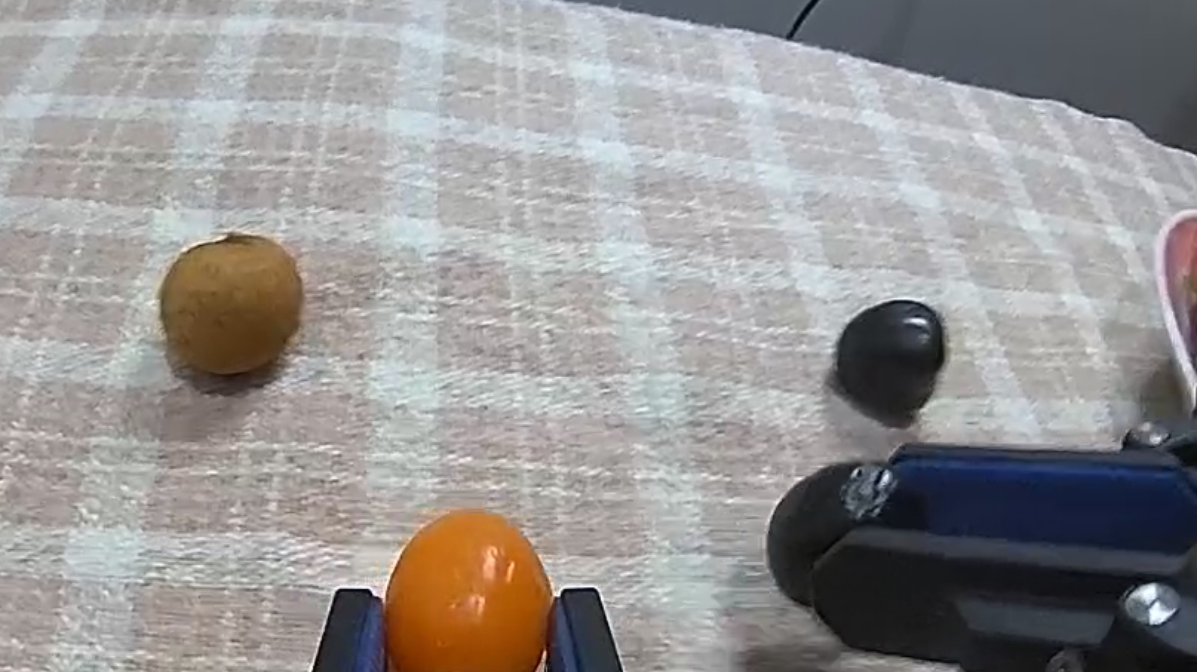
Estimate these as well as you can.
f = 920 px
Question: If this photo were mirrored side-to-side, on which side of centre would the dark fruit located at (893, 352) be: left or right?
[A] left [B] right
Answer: A

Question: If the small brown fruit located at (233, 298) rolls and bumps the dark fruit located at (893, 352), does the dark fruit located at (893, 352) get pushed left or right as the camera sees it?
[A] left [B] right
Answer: B

